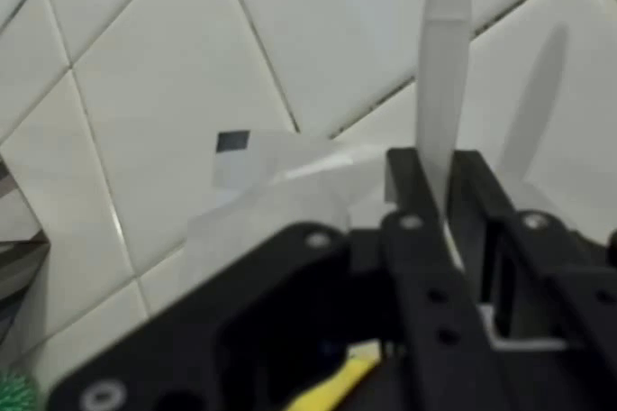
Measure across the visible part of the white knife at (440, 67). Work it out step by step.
Actual span: about 1.2 cm
Endpoints: (418, 65), (467, 71)
Span in the image = sqrt((467 - 418)^2 + (71 - 65)^2) = 49 px
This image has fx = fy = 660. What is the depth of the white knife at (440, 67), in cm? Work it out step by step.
Depth = focal length * actual span / span in the image = 660 * 1.2 / 49 = 16.2 cm
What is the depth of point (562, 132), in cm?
18.6
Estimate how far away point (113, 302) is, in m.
0.306
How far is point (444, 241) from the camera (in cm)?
12.2
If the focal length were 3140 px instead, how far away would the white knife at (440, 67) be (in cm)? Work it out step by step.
Depth = focal length * actual span / span in the image = 3140 * 1.2 / 49 = 76.9 cm
